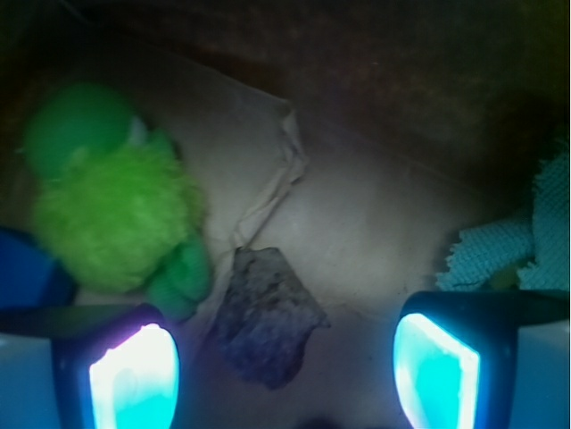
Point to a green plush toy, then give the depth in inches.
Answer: (116, 206), 3.0 inches
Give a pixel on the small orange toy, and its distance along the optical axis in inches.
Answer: I don't see a small orange toy.
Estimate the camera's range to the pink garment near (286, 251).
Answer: I can't spot any pink garment.
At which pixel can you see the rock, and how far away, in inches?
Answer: (265, 315), 2.9 inches
